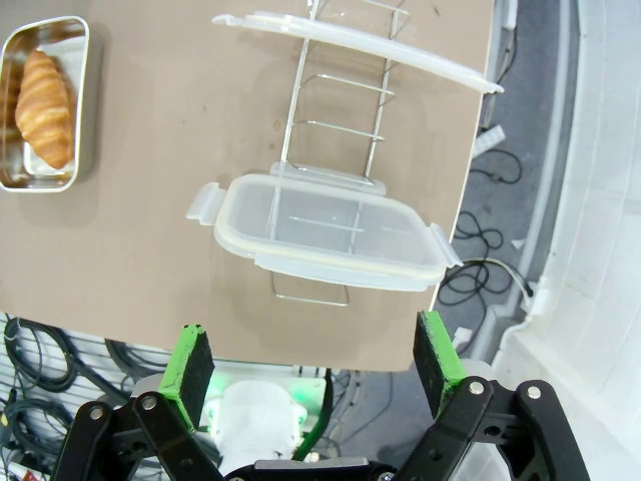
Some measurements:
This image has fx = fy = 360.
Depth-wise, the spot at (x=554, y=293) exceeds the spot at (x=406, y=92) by 38.7 inches.
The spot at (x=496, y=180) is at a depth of 56.2 inches.
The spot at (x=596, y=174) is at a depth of 45.5 inches.
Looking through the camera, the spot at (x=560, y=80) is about 52.4 inches away.
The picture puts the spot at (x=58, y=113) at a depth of 11.1 inches.
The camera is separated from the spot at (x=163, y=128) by 13.7 inches.
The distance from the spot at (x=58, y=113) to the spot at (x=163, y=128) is 4.7 inches.
